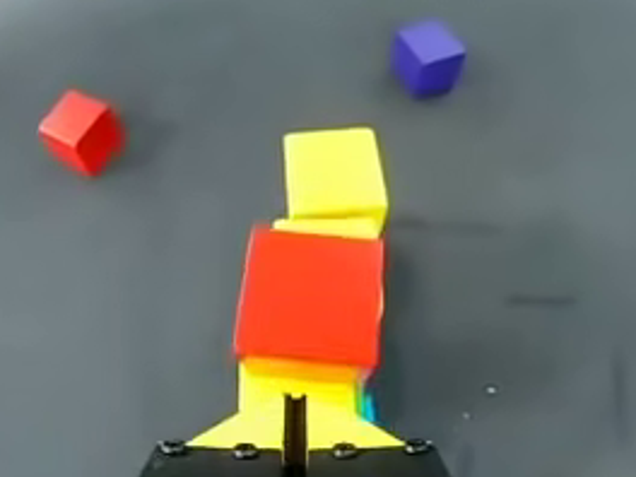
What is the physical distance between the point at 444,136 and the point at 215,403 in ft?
0.60

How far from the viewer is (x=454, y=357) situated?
221 millimetres

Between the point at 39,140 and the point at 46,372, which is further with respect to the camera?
the point at 39,140

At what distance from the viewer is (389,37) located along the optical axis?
0.31 m

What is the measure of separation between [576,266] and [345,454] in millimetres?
204

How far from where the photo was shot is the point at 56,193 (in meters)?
0.25

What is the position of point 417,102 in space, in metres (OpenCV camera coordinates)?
(0.058, -0.078, 0.283)

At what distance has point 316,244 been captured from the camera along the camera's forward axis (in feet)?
0.38

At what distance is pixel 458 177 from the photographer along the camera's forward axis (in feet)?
0.86

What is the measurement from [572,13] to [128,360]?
37.9 cm

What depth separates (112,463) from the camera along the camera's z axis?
196 mm

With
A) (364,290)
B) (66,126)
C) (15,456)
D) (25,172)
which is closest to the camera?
(364,290)

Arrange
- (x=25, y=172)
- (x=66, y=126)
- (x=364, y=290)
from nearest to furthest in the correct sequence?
(x=364, y=290) < (x=66, y=126) < (x=25, y=172)

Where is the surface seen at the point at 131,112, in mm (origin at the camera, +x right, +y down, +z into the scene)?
(-109, -73, 278)

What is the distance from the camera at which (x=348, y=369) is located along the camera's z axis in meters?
0.11

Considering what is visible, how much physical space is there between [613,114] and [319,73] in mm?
193

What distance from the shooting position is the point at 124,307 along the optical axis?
228 mm

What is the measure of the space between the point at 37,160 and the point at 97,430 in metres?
0.16

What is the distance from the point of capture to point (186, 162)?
0.864 ft

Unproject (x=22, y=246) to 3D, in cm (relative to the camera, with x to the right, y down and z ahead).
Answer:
(-15.7, 0.6, 23.9)

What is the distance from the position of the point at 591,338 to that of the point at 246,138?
0.21 metres

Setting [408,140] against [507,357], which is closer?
[507,357]

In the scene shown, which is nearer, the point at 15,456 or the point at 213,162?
the point at 15,456
